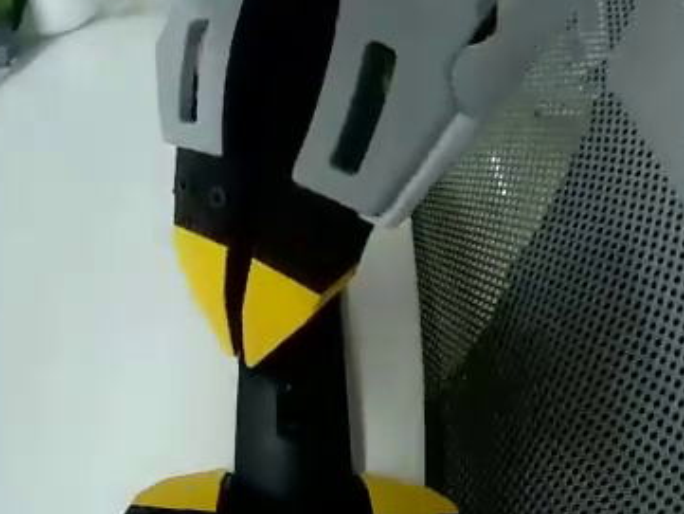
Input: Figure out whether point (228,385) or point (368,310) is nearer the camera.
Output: point (228,385)
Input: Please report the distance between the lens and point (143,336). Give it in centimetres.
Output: 14.7 centimeters
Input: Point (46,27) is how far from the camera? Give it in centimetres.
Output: 38.7 centimeters
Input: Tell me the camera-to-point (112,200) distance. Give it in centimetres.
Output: 19.5 centimeters
